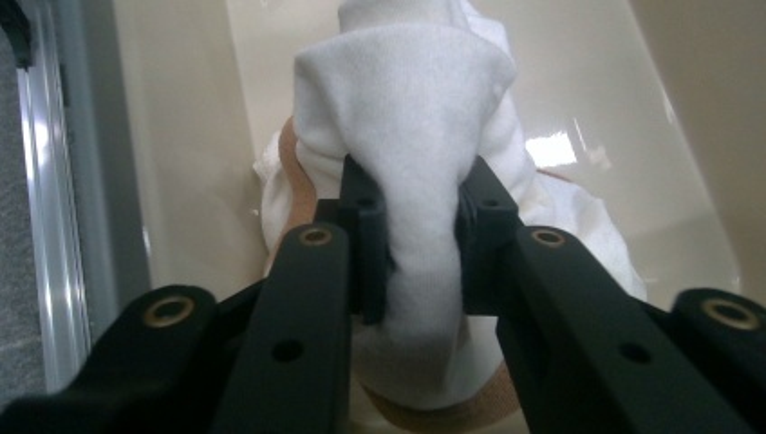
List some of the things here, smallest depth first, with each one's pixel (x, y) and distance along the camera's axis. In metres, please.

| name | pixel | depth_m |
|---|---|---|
| silver metal rail | [65, 331] | 0.139 |
| beige plastic bin | [656, 109] | 0.163 |

